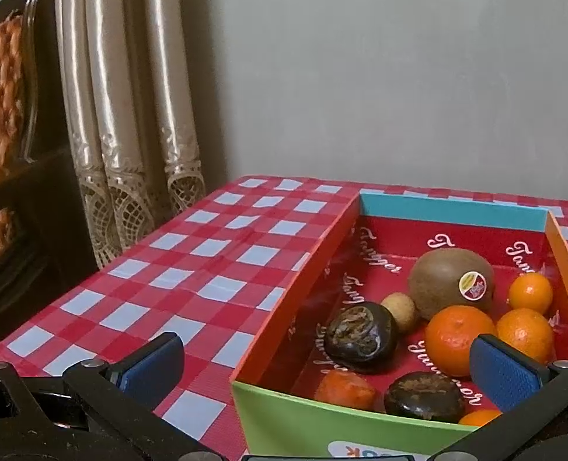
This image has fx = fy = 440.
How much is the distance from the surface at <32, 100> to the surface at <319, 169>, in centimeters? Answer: approximately 52.2 cm
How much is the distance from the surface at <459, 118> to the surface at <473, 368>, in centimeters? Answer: approximately 48.0 cm
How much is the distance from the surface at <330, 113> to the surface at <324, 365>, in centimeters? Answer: approximately 43.5 cm
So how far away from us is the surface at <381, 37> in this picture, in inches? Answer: approximately 21.1 in
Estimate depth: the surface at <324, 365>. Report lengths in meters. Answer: approximately 0.258 m
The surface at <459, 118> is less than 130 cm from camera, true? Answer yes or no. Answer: yes
